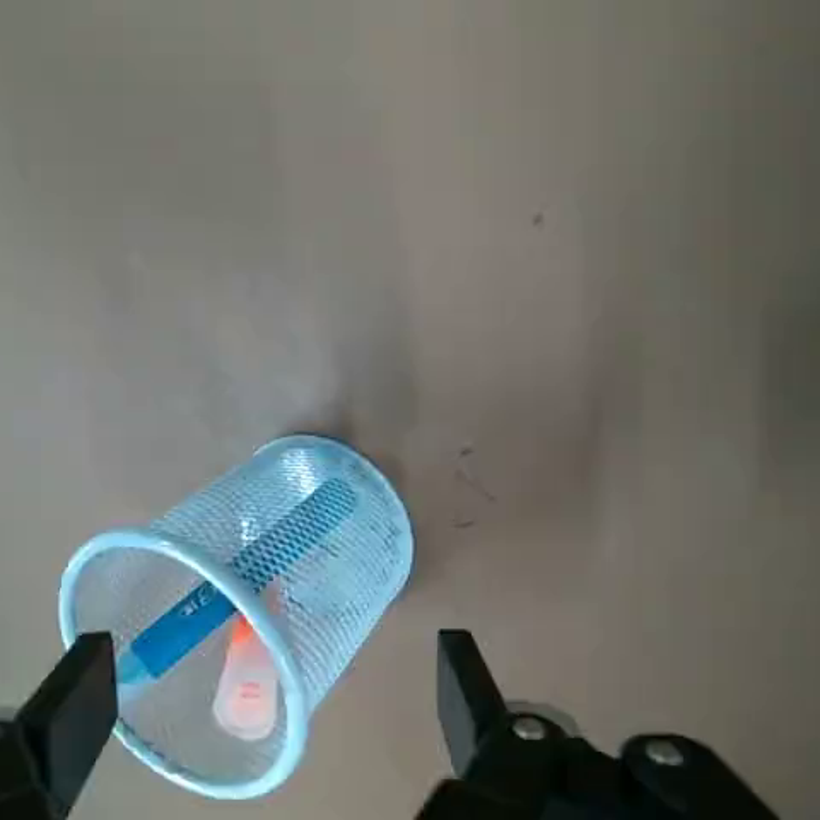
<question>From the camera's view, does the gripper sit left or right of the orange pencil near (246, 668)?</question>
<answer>right</answer>
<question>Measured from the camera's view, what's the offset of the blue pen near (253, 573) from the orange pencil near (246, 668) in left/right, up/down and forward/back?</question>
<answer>right 0.7 centimeters; up 4.7 centimeters; back 5.0 centimeters</answer>
